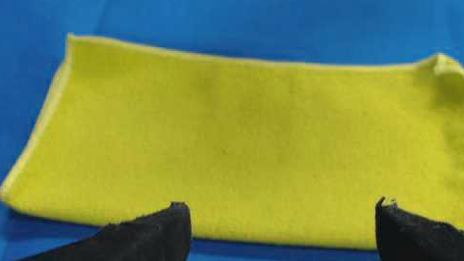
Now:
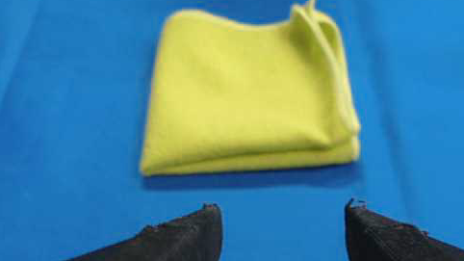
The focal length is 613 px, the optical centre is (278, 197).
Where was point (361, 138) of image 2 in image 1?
out of view
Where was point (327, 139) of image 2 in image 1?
hidden
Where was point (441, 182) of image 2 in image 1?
out of view
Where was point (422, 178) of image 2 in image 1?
out of view
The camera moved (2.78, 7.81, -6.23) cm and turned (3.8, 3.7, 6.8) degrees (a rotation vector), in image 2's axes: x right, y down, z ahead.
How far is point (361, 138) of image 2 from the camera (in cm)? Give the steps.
Match in image 1: out of view, so can't triangulate
Depth ~ 40.8 cm
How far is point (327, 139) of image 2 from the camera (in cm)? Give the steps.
Match in image 1: hidden, so can't triangulate
Depth ~ 38.5 cm
